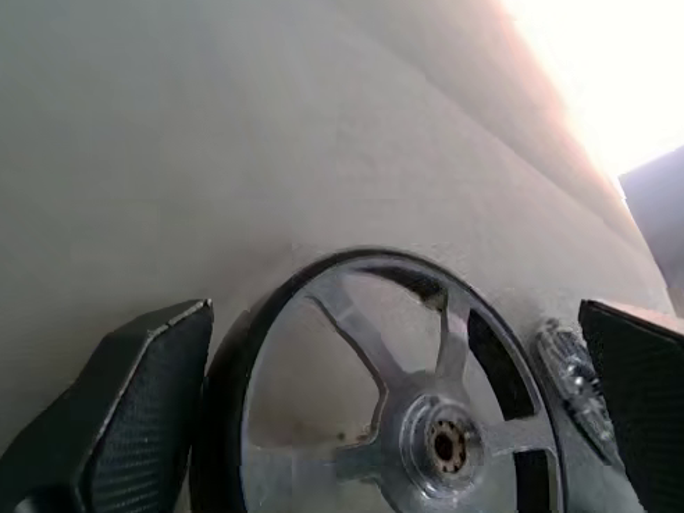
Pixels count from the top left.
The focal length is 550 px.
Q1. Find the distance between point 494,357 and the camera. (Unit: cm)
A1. 12.7cm.

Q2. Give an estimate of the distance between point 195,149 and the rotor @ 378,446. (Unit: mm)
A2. 79mm.

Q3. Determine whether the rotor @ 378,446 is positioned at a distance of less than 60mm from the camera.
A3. No.

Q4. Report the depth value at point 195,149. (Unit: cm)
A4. 12.8cm.

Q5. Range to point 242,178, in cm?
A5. 13.6cm.

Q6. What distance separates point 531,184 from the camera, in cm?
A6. 33.9cm.

